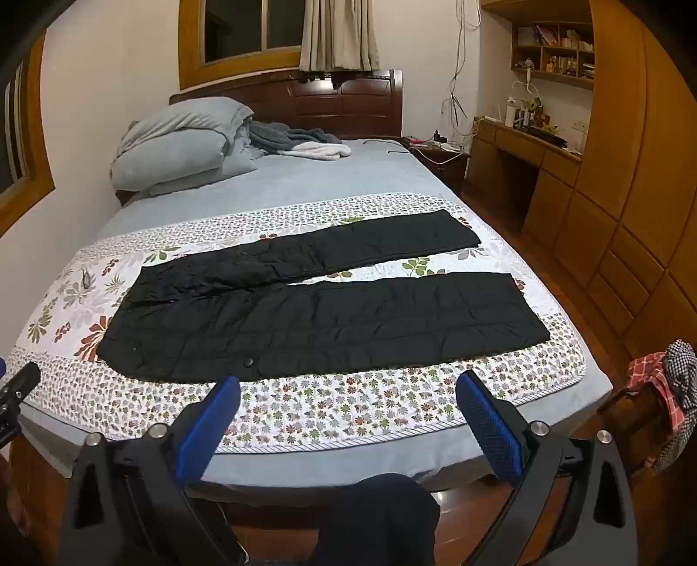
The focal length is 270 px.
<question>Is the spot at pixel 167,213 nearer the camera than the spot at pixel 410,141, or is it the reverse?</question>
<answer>The spot at pixel 167,213</answer>
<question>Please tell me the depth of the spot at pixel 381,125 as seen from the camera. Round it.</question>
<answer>169 centimetres</answer>
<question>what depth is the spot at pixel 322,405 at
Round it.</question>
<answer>37 centimetres</answer>
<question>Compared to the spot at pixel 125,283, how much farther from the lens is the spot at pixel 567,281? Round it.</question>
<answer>67 centimetres</answer>
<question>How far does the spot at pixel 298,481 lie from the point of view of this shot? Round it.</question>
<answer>30 centimetres</answer>
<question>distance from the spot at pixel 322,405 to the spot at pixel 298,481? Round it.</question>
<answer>12 centimetres</answer>
